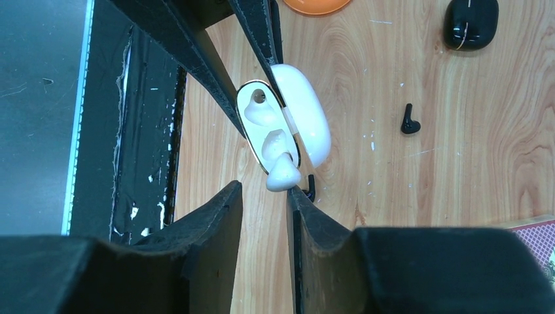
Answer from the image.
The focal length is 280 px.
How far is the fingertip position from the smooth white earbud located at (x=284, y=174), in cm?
2.4
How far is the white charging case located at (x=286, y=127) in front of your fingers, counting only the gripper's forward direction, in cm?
2.1
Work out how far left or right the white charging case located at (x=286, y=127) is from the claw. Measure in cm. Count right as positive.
+1.2
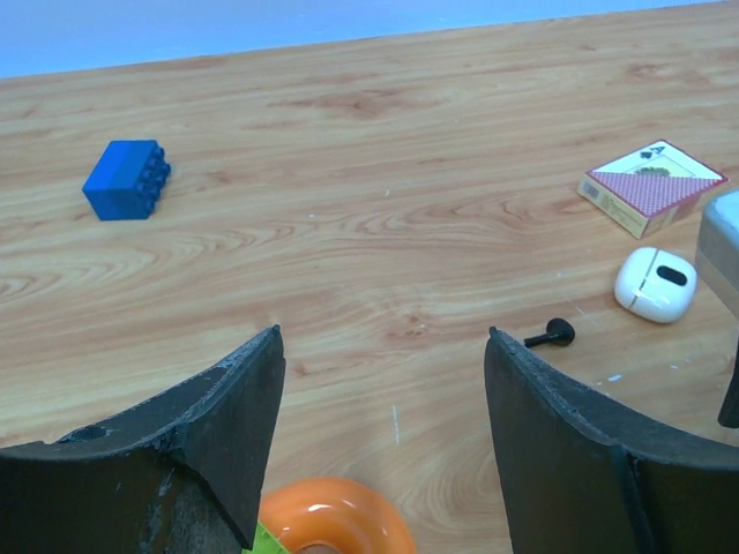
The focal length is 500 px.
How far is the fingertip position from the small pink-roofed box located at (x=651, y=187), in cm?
31.3
